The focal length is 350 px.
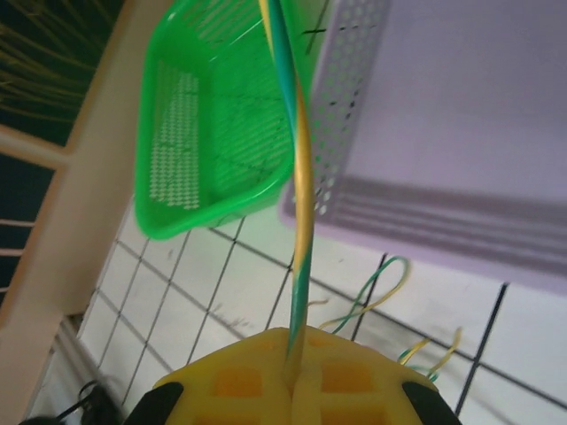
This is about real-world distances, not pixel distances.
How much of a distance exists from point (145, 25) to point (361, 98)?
517 millimetres

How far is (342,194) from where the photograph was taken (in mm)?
373

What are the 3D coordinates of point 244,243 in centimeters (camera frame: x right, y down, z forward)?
(-4.9, 3.6, 45.0)

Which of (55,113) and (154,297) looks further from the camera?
(55,113)

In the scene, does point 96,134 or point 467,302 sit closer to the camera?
point 467,302

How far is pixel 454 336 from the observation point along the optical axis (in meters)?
0.281

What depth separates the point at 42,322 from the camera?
686 millimetres

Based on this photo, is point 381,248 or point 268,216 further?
point 268,216

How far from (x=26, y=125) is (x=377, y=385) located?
714 millimetres

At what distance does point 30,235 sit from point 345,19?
25.19 inches

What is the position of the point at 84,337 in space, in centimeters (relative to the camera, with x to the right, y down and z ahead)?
(-36.9, 22.6, 64.4)

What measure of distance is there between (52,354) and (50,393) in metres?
0.072

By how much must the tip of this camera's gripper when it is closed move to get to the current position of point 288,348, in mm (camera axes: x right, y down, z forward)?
(-1, -6, -19)

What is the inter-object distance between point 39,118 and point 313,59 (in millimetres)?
481

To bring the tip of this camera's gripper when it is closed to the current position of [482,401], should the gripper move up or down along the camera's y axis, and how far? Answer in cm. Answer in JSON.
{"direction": "down", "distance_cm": 10.5}

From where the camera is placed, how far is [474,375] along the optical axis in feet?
0.875

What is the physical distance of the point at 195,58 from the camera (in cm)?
57.4

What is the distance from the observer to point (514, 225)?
0.273m

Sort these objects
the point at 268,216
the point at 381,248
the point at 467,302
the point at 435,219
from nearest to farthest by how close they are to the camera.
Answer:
1. the point at 381,248
2. the point at 467,302
3. the point at 435,219
4. the point at 268,216

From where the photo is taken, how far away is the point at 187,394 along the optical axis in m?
0.061

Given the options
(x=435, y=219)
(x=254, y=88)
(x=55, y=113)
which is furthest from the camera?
(x=55, y=113)

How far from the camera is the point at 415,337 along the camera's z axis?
11.78 inches

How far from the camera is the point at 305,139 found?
0.069 meters

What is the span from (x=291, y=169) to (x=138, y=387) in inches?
16.49

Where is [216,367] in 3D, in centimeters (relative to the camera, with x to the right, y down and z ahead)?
(-1.3, 3.0, 7.0)

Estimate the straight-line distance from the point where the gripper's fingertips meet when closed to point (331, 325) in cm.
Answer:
27.1

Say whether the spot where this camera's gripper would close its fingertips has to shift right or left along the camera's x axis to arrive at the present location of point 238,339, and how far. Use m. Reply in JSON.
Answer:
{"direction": "left", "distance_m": 0.055}
